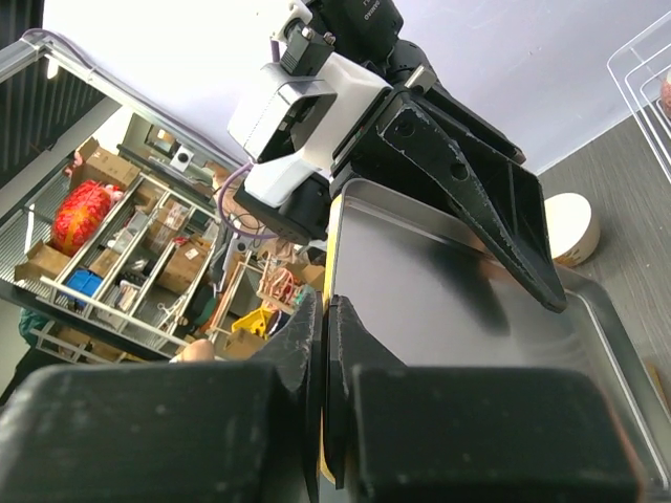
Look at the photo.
Should the TCP slide left or right to align with the tray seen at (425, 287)?
1. right
2. left

1. right

How far is the tray beyond where the jaws currently end, along the gripper axis?
1. 0.7 centimetres
2. 2.3 centimetres
3. 1.3 centimetres
4. 0.4 centimetres

2. 2.3 centimetres

